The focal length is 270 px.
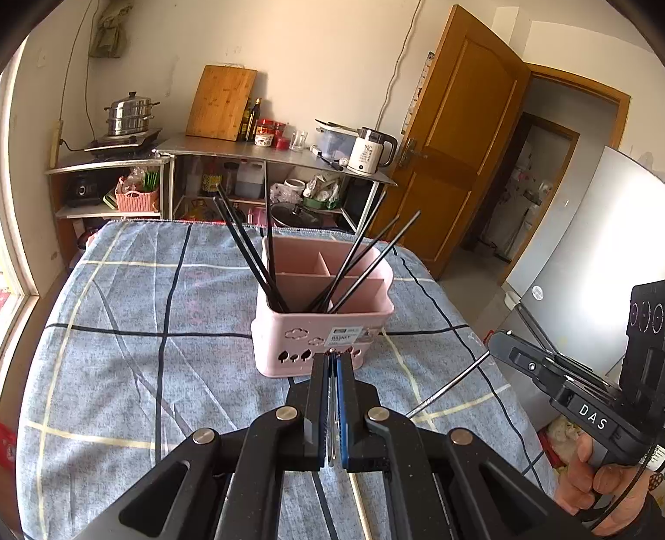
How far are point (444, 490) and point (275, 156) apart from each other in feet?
4.358

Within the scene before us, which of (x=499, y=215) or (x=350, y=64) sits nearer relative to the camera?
(x=350, y=64)

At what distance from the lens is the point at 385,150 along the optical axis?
4.095ft

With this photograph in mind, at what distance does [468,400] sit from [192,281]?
478mm

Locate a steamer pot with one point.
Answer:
(128, 116)

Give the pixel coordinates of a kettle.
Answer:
(372,150)

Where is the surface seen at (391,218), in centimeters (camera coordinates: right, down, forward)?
(36.4, -31.9, 160.3)

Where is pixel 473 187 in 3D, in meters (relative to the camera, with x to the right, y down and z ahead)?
(0.972, -0.594, 1.610)

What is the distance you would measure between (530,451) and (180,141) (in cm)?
165.1

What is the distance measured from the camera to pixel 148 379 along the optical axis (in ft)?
0.774

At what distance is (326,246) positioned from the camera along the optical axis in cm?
32.9

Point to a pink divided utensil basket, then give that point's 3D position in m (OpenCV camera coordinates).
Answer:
(324, 331), at (-0.009, 0.065, 0.281)

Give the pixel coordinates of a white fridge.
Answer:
(606,266)

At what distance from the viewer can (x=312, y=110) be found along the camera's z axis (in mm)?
1394

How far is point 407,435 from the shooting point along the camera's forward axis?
0.065 meters

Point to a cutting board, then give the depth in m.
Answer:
[219, 103], 1.163 m

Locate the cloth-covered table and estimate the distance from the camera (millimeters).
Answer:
[119,313], 287 millimeters

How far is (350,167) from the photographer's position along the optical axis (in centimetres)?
127.9

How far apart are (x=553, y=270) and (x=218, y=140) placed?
5.461 ft

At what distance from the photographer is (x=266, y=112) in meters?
1.329

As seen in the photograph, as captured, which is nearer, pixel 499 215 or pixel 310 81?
pixel 310 81

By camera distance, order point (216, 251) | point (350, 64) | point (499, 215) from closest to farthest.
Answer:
1. point (216, 251)
2. point (350, 64)
3. point (499, 215)

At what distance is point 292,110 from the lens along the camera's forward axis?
1.365m
